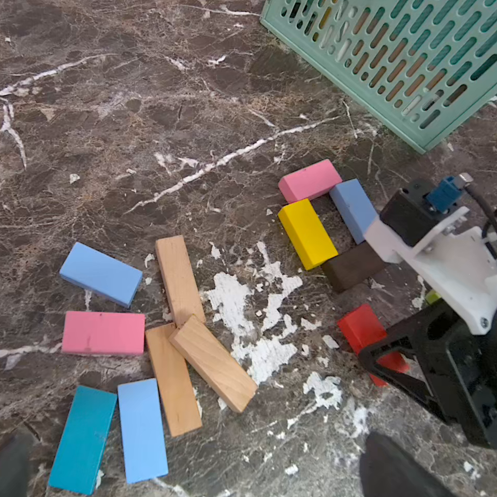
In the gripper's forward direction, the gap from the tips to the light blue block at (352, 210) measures 0.265 metres.
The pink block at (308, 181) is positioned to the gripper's right.
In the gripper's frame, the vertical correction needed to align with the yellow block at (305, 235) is 0.043 metres down.
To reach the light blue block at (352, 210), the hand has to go right.
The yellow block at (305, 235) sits 0.262 metres from the gripper's fingertips.
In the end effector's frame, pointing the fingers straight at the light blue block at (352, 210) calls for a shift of 0.155 metres right and 0.030 metres down.
